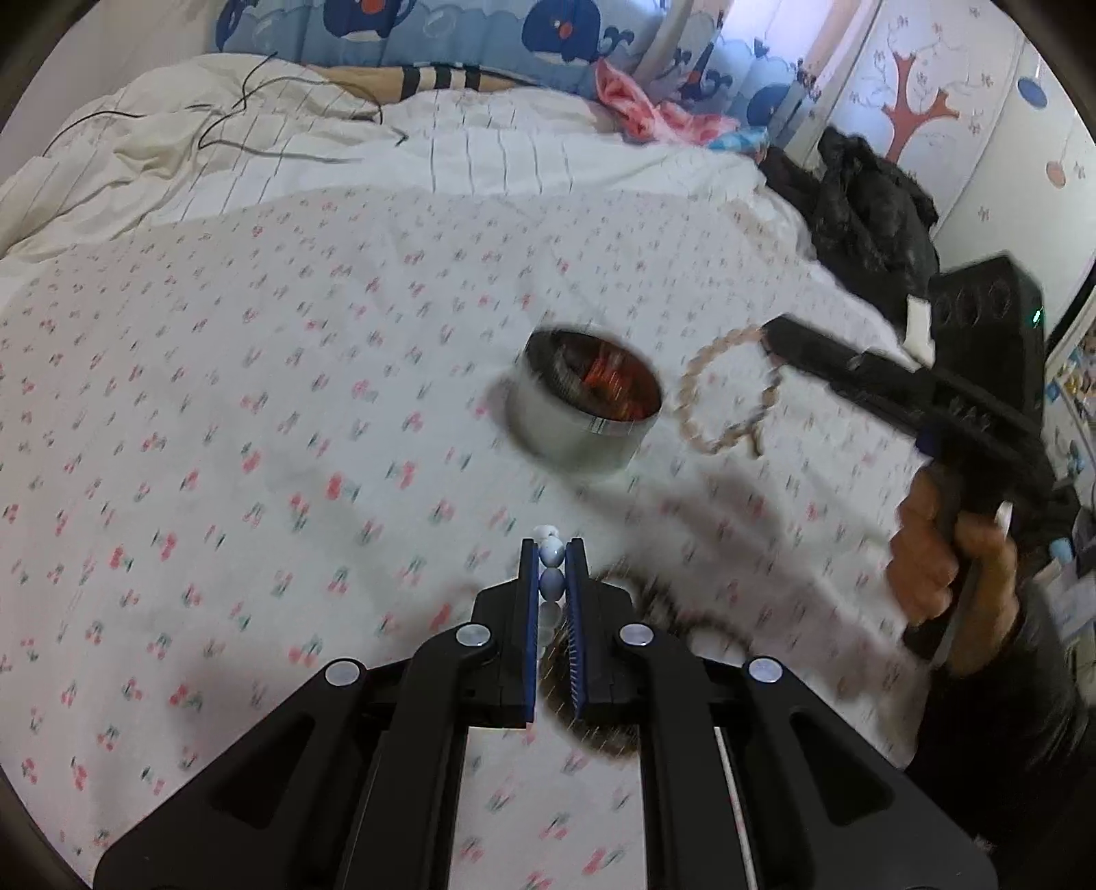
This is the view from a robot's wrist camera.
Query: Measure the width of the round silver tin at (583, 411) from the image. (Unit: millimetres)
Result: 89 mm.
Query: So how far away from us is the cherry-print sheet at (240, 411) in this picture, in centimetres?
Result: 21.2 cm.
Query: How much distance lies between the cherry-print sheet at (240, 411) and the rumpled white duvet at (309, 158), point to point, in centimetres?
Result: 46.4 cm.
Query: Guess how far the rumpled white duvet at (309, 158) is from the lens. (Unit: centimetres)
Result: 42.3 cm.
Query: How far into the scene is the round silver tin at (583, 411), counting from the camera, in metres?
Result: 0.243 m.
